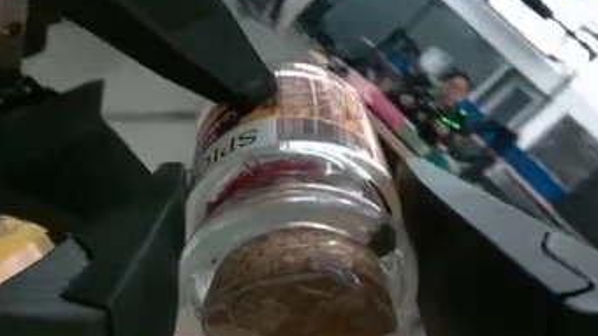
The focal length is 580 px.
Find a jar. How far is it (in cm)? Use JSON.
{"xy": [296, 257], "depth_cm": 7.9}
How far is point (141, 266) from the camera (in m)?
0.071
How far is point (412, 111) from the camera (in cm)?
420.7
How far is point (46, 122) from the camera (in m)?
0.173
